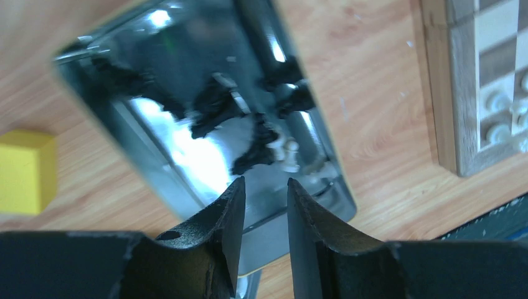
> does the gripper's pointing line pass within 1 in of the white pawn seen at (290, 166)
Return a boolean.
False
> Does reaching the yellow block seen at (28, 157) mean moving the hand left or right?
left
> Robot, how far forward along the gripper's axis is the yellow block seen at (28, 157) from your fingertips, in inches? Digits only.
0.8
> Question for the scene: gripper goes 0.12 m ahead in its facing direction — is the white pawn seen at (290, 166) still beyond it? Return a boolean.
False
